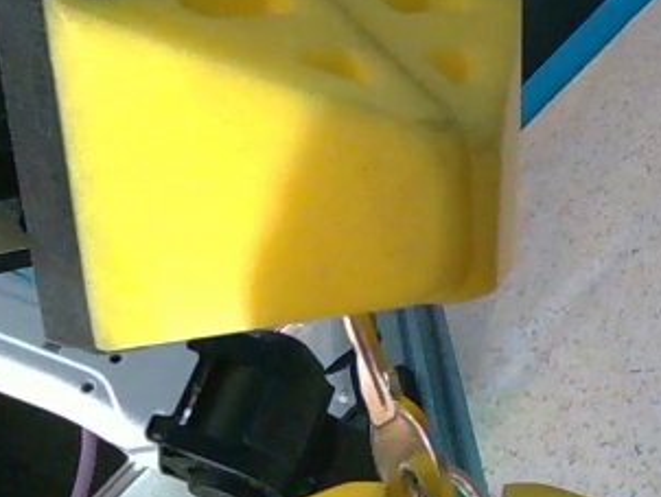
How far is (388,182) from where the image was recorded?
0.067 meters

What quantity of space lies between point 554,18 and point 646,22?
0.112 metres

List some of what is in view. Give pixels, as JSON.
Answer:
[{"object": "key", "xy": [388, 403]}]

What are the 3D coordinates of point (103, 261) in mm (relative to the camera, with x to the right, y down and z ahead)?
(-20, 1, 80)

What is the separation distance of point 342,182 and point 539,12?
0.660 metres

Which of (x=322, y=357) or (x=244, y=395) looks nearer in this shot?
(x=244, y=395)

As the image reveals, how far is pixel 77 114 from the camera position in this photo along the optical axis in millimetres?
74

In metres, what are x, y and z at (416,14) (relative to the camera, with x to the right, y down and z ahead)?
(0.008, -0.022, 0.081)

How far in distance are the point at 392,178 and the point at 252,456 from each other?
1.226 ft

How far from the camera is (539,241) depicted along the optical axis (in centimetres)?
54.0

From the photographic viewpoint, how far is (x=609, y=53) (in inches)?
23.57

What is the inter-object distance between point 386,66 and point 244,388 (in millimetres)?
375

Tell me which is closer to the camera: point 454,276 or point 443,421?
point 454,276

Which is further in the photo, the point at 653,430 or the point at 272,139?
the point at 653,430

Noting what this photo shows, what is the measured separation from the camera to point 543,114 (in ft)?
2.066

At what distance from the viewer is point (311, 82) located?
0.224 ft

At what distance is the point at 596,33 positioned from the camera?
2.131 feet

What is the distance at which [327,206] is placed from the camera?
70 millimetres
